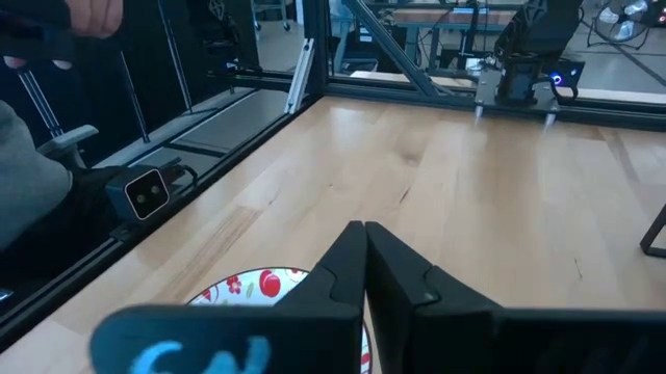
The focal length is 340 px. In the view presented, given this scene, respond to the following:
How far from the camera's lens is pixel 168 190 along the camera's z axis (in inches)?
15.77

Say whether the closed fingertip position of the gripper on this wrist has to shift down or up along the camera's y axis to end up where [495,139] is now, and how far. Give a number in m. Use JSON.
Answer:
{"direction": "up", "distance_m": 0.089}

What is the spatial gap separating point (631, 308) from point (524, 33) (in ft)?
1.313

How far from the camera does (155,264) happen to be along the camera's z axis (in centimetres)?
32.9

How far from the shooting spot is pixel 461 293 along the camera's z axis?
0.203ft

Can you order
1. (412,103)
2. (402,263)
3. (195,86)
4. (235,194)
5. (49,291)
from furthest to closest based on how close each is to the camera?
(195,86)
(412,103)
(235,194)
(49,291)
(402,263)

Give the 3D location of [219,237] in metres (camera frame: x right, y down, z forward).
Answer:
(-0.120, 0.057, 0.360)

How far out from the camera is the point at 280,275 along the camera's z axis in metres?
0.247

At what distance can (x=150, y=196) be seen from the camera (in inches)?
14.67

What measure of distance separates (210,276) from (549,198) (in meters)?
0.379

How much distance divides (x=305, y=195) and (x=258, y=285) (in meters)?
0.187

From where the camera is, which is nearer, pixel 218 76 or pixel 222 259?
pixel 222 259

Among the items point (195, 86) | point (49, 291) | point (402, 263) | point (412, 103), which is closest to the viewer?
point (402, 263)

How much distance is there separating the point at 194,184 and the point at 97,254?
13.3 cm

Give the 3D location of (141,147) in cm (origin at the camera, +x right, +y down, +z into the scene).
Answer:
(-136.8, -26.9, 241.7)

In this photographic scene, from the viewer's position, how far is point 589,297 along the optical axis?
0.272 metres

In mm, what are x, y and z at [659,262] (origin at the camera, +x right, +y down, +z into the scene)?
(295, 70, 302)

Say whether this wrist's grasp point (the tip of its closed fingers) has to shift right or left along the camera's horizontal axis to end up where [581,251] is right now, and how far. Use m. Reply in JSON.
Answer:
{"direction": "right", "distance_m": 0.226}

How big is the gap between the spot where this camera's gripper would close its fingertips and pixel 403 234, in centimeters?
25.3

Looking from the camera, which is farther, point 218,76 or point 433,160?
point 218,76

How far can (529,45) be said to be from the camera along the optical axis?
19.67 inches

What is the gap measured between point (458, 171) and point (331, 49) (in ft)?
1.328

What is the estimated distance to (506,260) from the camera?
1.024ft

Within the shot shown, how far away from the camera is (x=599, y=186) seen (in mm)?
407

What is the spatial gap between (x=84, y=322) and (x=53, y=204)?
0.288 meters

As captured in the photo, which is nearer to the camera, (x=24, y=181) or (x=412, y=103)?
(x=24, y=181)

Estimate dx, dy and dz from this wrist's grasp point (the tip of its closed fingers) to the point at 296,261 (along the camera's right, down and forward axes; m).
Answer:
(-0.044, 0.055, 0.215)
